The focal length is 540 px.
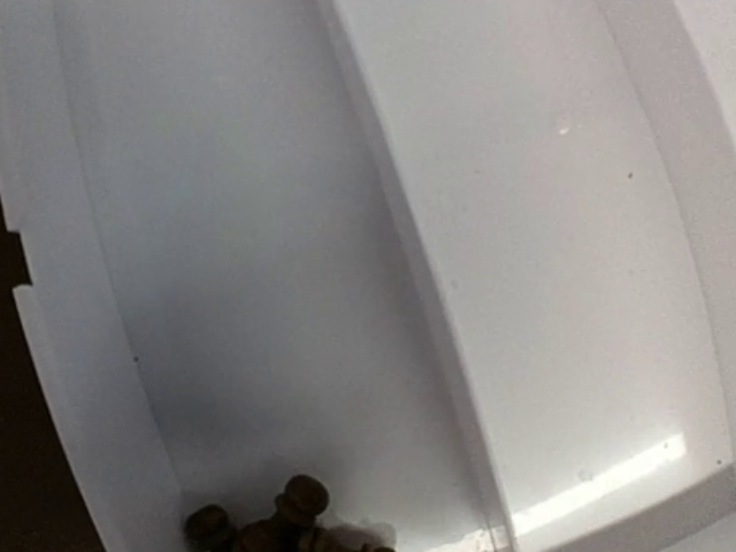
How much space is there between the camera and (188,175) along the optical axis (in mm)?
137

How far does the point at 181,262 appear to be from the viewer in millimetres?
136

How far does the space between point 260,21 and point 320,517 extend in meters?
0.137

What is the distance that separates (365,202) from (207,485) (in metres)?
0.086

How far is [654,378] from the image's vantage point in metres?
0.137

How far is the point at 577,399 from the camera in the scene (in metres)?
0.136

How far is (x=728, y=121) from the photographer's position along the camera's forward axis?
0.139m

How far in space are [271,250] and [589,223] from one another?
0.085m

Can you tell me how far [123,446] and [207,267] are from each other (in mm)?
50

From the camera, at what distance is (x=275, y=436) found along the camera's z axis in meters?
0.135

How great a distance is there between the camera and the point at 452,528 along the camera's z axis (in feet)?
0.442

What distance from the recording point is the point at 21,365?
137 millimetres

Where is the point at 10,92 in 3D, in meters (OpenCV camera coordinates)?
(-0.083, -0.044, 0.103)

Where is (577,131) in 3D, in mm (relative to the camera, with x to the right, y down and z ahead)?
(57, -40, 139)

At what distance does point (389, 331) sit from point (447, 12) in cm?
9.0

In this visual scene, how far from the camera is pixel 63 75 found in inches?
5.40

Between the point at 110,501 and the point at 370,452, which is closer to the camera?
the point at 110,501

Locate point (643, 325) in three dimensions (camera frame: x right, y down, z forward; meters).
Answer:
(0.076, 0.013, 0.137)

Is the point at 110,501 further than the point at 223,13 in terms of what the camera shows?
No

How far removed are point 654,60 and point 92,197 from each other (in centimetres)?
16.7
